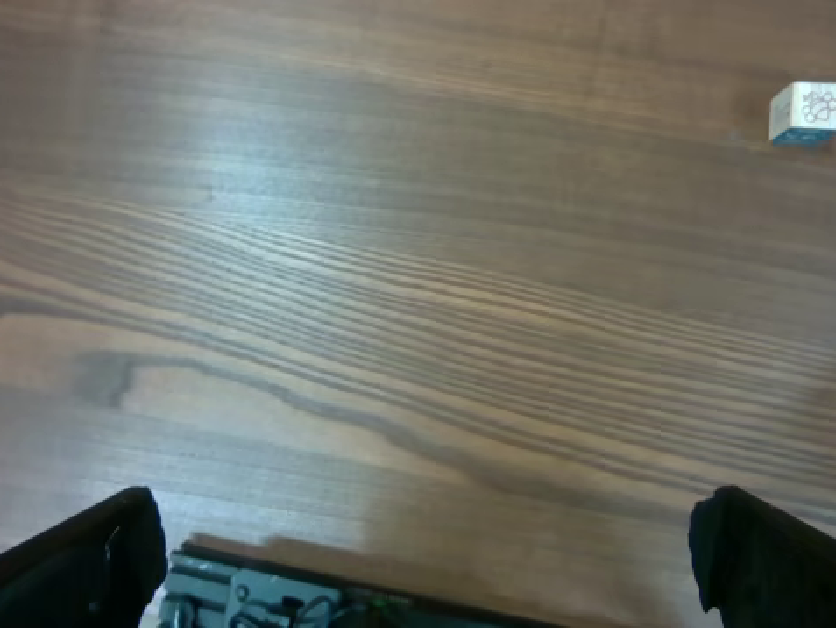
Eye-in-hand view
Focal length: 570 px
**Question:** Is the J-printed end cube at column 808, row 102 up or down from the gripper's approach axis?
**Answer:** Up.

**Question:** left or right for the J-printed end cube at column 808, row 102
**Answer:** Right.

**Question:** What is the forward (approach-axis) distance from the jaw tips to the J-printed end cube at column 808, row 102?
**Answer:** Around 0.320 m.

